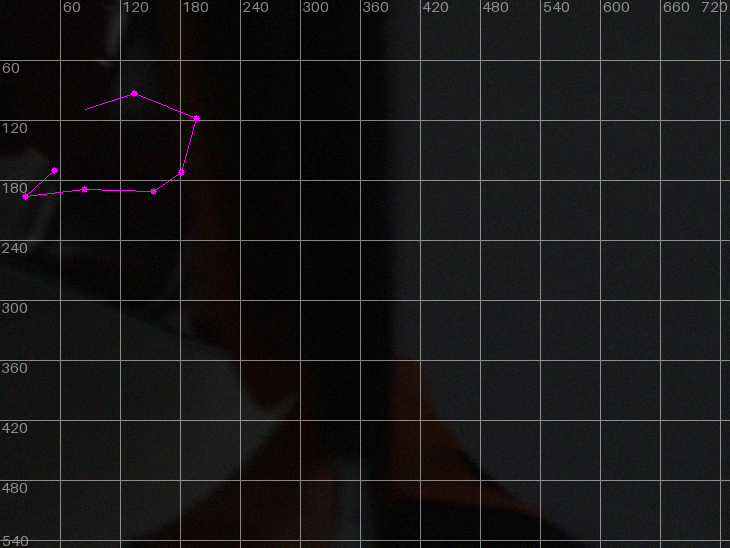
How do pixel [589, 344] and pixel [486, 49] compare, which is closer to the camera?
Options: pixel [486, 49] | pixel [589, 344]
pixel [486, 49]
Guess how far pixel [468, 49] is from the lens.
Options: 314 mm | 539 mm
539 mm
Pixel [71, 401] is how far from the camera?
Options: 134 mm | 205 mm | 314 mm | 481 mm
205 mm
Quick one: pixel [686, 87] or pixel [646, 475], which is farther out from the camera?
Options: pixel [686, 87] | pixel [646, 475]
pixel [646, 475]
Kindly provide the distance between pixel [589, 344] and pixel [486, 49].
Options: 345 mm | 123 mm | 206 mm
345 mm
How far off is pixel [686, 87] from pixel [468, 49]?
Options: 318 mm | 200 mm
200 mm
